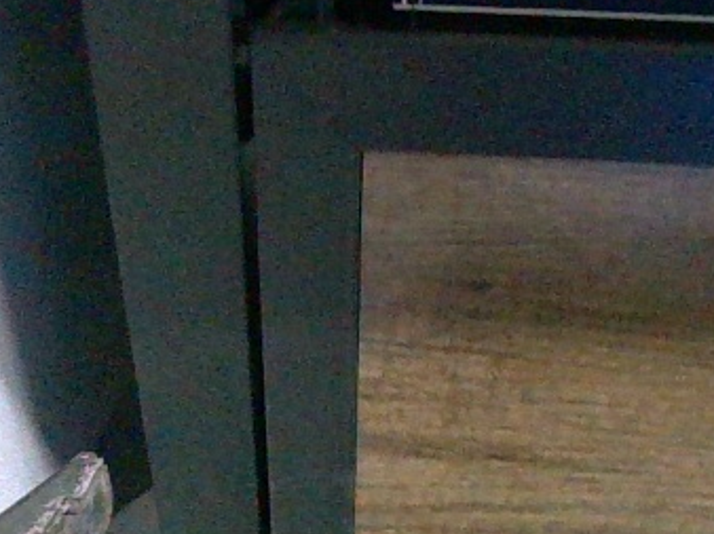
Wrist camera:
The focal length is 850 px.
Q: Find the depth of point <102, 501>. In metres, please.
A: 0.10 metres
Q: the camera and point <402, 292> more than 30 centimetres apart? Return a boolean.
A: false
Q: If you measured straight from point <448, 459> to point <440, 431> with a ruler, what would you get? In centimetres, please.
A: 1 centimetre
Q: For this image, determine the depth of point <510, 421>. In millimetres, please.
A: 245 millimetres
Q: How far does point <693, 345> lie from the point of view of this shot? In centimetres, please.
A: 23 centimetres
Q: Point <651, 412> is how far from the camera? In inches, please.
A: 9 inches
